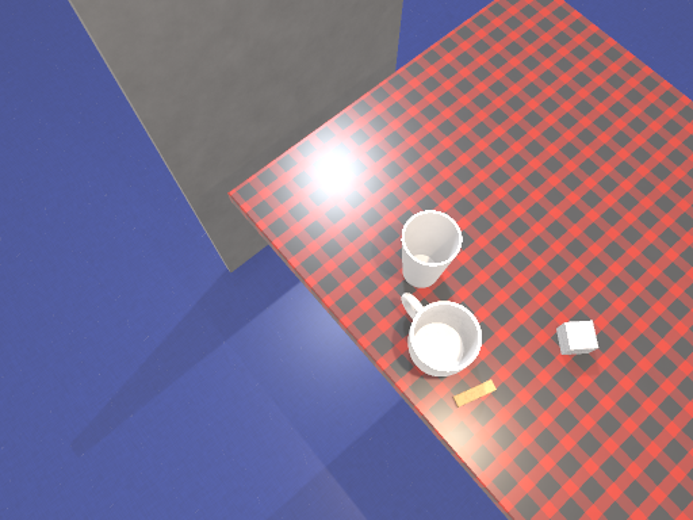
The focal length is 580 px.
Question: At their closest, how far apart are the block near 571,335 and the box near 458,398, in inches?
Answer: 3.8 inches

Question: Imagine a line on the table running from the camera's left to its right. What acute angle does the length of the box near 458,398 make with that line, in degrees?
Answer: 23 degrees

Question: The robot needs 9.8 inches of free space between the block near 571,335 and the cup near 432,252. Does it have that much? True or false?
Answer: false

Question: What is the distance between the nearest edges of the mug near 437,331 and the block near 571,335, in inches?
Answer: 4.5 inches

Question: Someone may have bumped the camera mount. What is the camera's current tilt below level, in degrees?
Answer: 69 degrees

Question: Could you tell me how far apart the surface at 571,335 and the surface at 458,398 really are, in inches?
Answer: 6.2 inches

